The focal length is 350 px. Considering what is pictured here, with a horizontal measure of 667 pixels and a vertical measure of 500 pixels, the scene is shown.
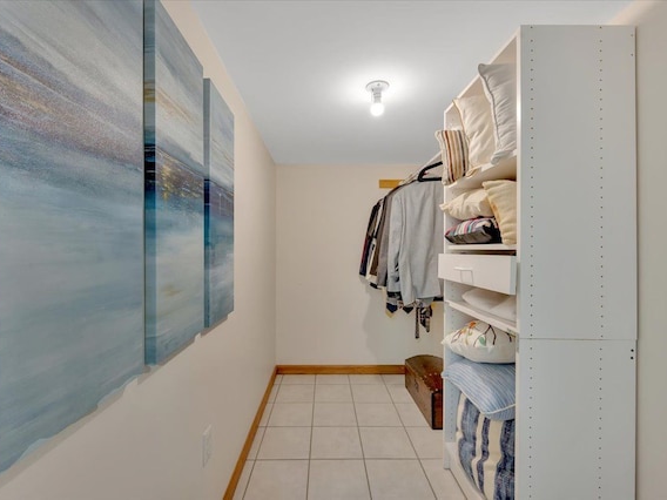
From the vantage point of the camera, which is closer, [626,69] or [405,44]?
[626,69]

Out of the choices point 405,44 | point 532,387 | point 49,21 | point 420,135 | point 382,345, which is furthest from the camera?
point 382,345

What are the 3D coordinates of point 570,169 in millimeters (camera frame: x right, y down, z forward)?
(795, -271, 1197)

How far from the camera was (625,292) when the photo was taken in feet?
3.91

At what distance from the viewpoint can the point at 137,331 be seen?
83cm

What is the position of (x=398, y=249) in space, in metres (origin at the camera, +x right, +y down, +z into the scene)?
(0.52, 0.00, 2.80)

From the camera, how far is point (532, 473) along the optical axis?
3.93 feet

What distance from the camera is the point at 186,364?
120 cm

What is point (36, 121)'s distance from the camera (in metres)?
0.52

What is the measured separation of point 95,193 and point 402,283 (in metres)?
2.35

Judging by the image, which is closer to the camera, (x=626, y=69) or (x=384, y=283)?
(x=626, y=69)

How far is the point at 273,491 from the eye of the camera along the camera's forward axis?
184 centimetres

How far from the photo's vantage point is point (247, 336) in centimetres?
220

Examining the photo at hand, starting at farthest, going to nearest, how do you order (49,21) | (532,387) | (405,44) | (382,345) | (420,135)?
(382,345)
(420,135)
(405,44)
(532,387)
(49,21)

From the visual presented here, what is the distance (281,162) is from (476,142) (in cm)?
239

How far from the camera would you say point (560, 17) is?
4.59 feet

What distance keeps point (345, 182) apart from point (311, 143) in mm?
815

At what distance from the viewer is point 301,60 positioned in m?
1.65

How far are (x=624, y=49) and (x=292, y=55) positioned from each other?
4.12 ft

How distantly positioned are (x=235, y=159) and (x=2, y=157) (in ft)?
4.84

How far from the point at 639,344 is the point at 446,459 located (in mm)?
1284

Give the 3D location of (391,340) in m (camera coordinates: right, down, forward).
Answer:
(0.61, 0.97, 3.70)

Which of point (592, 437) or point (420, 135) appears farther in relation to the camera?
point (420, 135)
